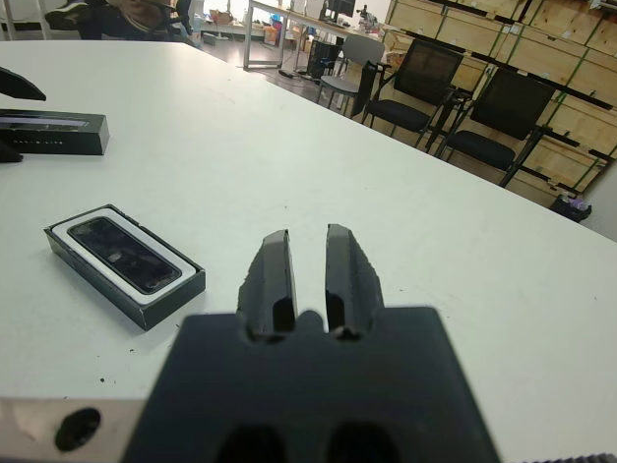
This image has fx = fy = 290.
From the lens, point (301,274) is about 25.8 cm away.
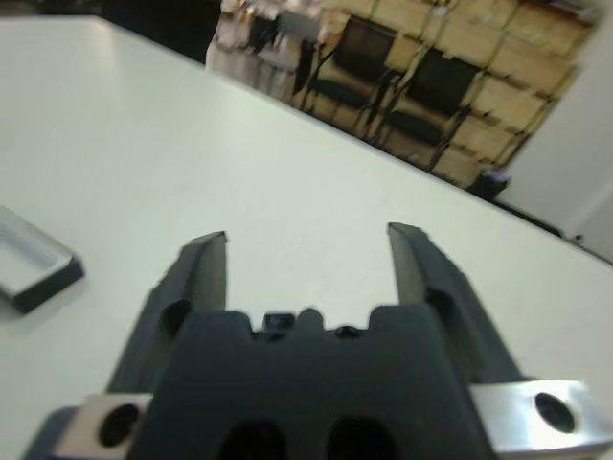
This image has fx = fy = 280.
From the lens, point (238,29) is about 331.4 cm away.
